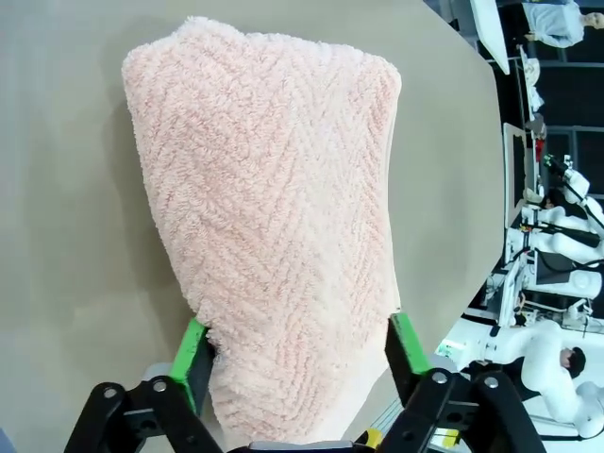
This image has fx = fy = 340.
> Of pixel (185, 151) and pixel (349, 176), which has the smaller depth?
pixel (185, 151)
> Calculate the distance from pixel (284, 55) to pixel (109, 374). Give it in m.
0.195
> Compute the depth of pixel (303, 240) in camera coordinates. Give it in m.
0.160
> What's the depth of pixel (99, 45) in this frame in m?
0.140
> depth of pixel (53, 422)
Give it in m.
0.132
